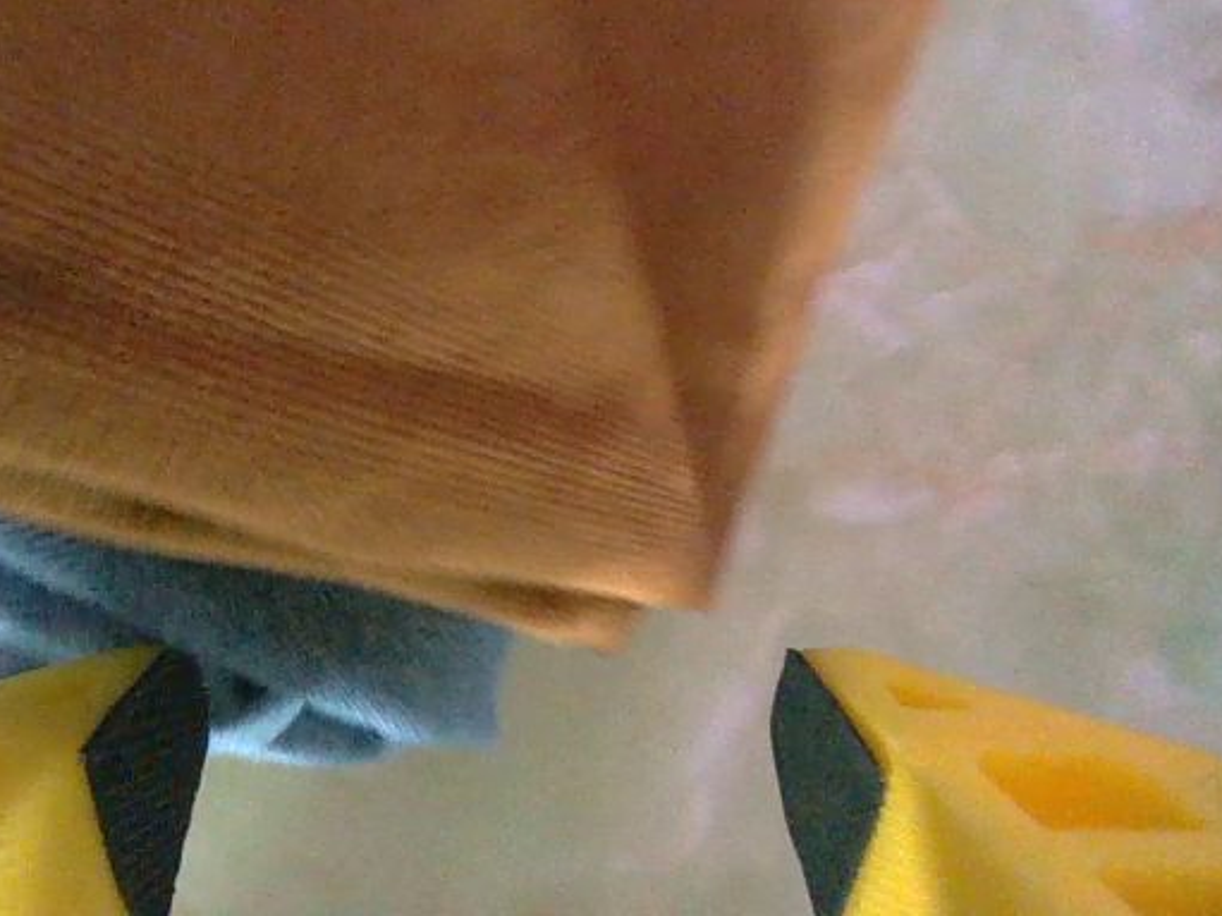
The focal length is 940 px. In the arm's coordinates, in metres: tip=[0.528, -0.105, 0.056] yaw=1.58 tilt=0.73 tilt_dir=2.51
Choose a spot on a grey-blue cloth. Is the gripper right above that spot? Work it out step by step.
Grey-blue cloth: at (194, 642)
Where the gripper would land: (473, 627)
Offset right in the image ≈ -0.028 m
Offset up in the image ≈ 0.001 m
Image right, in the arm's axes = (cos(yaw), sin(yaw)) = (cos(1.58), sin(1.58)) = (-0.009, 1.000)
Image up, in the arm's axes = (-sin(yaw), cos(yaw)) = (-1.000, -0.009)
Move = offset right × image right + offset up × image up = -0.028 × (-0.009, 1.000) + 0.001 × (-1.000, -0.009) = (-0.001, -0.028) m
Goal = tip + move = (0.528, -0.105) + (-0.001, -0.028) = (0.527, -0.133) m
Length of the move = √((-0.001)² + (-0.028)²) = 0.028 m
Lined up (within 0.02 m)? 0.028 ≥ 0.02, so no
